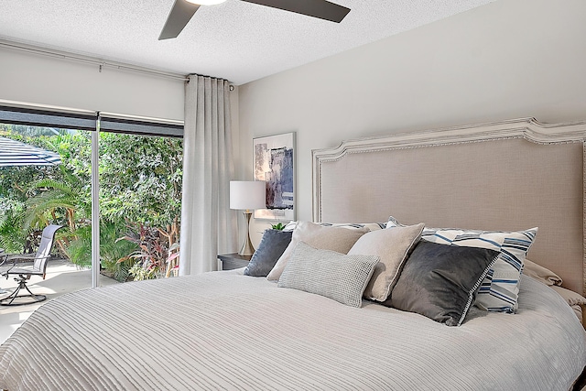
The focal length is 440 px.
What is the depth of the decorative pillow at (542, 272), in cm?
235.7
